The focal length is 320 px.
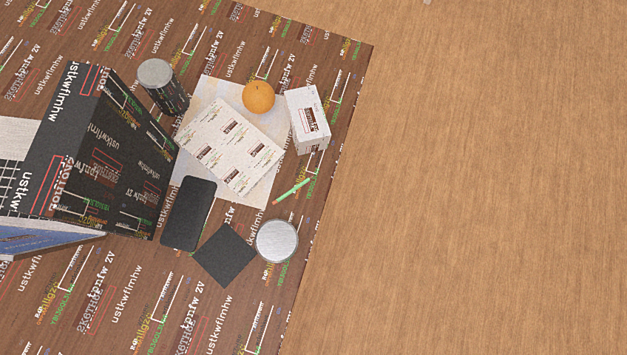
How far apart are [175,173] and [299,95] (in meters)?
0.306

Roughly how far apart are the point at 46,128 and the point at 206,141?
0.308m

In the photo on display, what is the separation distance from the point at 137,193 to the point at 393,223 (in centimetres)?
123.4

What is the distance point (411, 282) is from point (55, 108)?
144.4cm

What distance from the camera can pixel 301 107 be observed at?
660 millimetres

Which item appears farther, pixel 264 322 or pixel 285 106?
pixel 285 106

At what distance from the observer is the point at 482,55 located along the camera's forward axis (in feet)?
6.166

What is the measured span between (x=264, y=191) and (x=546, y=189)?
5.370 ft

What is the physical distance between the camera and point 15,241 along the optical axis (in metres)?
0.494

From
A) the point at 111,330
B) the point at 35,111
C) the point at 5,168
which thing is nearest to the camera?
the point at 111,330

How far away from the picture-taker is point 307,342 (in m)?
1.381

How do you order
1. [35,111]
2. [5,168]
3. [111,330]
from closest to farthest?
[111,330] < [5,168] < [35,111]

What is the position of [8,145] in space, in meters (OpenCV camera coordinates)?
(-0.618, -0.065, 0.656)

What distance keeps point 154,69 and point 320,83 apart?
353 millimetres

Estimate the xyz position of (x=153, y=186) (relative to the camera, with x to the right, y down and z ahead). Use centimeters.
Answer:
(-29.7, 1.7, 60.1)

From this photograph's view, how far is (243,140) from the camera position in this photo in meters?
0.691

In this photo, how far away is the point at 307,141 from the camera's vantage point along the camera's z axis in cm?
64.5

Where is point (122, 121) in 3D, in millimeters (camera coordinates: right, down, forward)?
(-276, -81, 468)

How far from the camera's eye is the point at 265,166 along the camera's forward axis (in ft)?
2.226

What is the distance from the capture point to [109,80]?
1.393 ft

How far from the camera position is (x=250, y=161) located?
67.9cm
